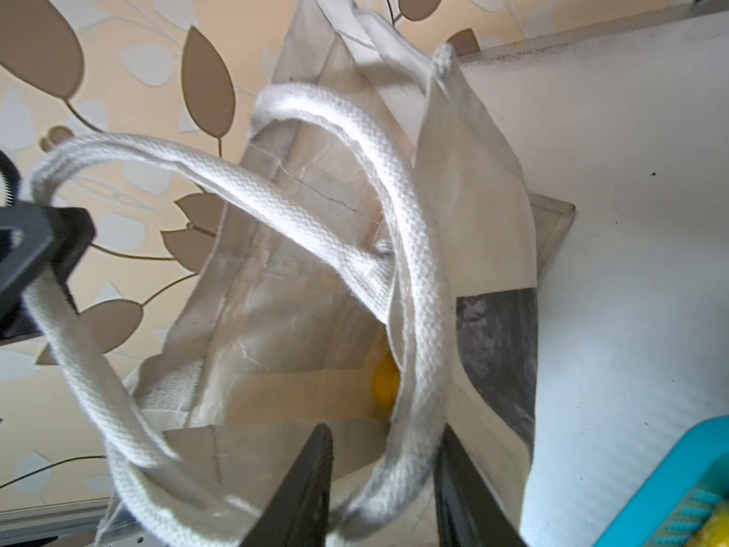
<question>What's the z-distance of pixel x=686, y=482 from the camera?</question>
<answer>Looks like 15 cm.</answer>
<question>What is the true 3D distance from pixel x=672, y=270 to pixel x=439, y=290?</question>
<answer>Roughly 29 cm in a straight line.</answer>
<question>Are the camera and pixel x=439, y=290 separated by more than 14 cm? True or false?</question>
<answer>False.</answer>
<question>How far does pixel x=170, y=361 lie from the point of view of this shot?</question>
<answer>23 cm, roughly.</answer>
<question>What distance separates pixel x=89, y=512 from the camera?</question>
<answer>The depth is 63 cm.</answer>
